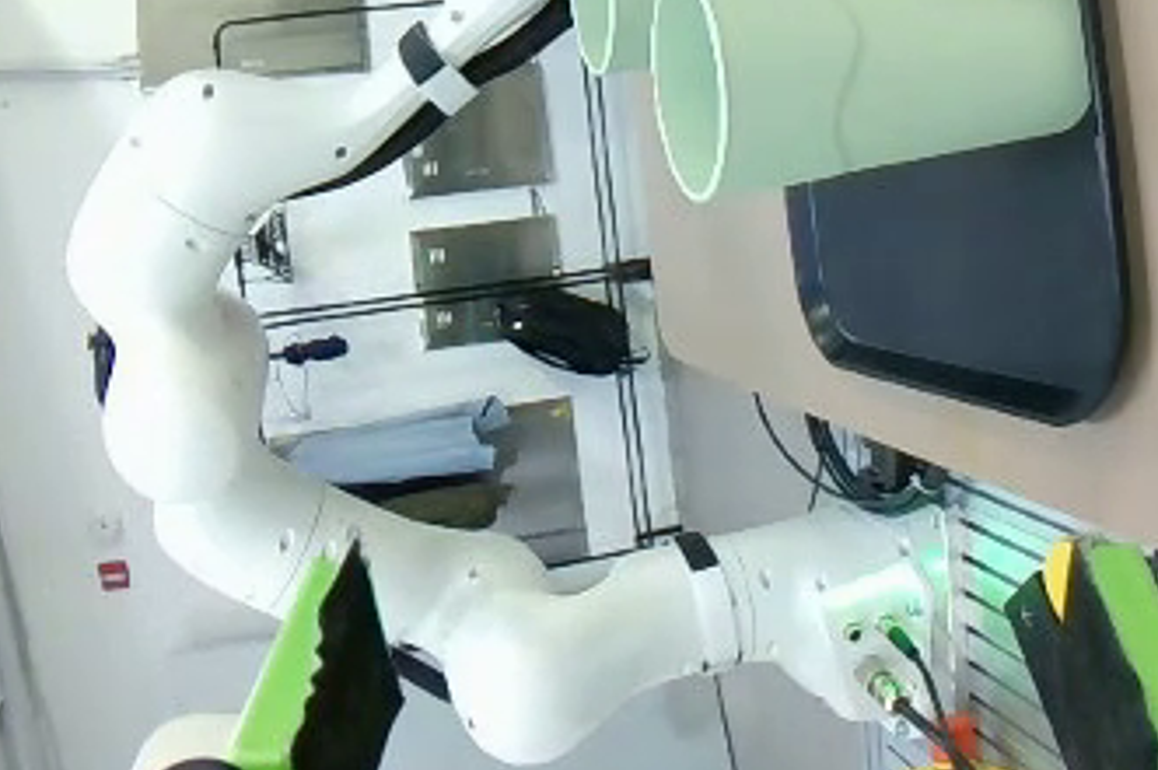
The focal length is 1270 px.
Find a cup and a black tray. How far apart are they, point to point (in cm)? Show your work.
Cup: pixel (795, 71), depth ≈ 42.8 cm
Black tray: pixel (956, 278), depth ≈ 61.1 cm
Offset across the image ≈ 12.2 cm
Depth offset = 61.1 - 42.8 = 18.3 cm
Total distance = sqrt(offset across the image^2 + depth offset^2) = sqrt(12.2^2 + 18.3^2) = 22.0 cm
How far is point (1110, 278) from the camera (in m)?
0.470
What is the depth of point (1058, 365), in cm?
52.9
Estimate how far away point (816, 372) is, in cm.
81.3
